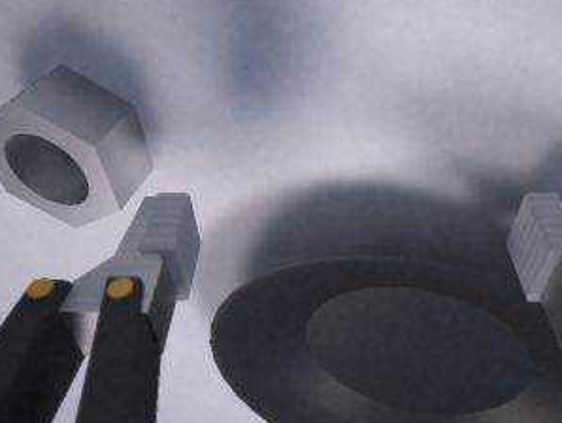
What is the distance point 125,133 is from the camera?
13.8 cm

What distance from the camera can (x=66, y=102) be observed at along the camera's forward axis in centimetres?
13.1

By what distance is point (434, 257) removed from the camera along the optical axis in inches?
5.75

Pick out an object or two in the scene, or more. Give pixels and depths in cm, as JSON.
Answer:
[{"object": "nut", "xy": [78, 129], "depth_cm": 12.8}, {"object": "plate", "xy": [406, 372], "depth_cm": 18.6}]

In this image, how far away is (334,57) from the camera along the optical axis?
0.112 meters

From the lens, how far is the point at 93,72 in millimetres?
137

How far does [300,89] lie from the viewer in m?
0.121

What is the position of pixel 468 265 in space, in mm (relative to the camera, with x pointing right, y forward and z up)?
(56, 144, -16)

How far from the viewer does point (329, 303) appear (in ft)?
0.559

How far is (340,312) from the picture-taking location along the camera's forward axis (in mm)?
172

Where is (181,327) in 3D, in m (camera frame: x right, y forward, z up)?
(-0.043, 0.221, -0.051)
